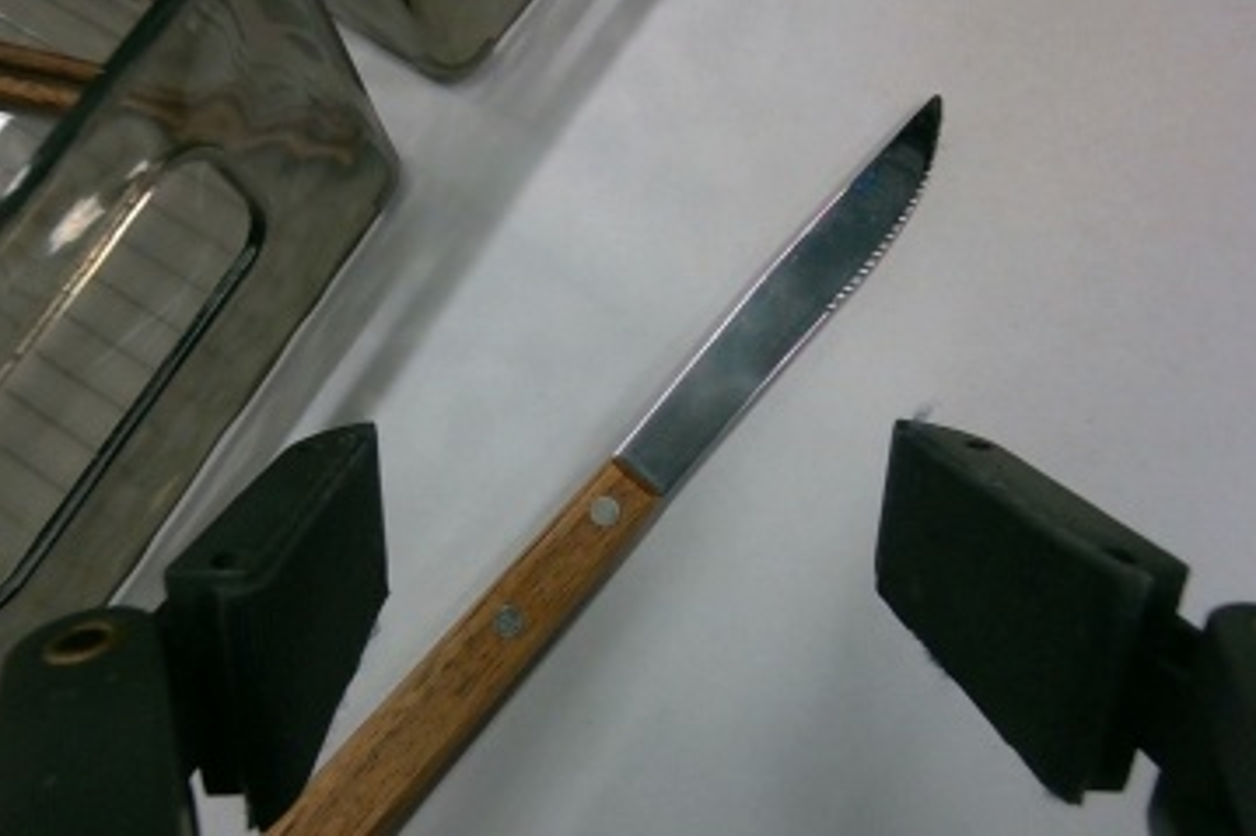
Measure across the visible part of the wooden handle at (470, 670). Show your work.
Real size: about 1.5 cm
Endpoints: (441, 645), (502, 697)
Apparent size = sqrt((502 - 441)^2 + (697 - 645)^2) = 80 px
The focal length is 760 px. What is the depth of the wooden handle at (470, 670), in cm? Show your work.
Distance from the camera = focal length * real size / apparent size = 760 * 1.5 / 80 = 14.2 cm
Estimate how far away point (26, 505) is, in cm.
16.1
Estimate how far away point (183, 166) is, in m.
0.11
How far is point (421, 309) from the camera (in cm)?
16.7
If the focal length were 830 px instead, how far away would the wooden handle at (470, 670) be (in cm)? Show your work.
Distance from the camera = focal length * real size / apparent size = 830 * 1.5 / 80 = 15.6 cm
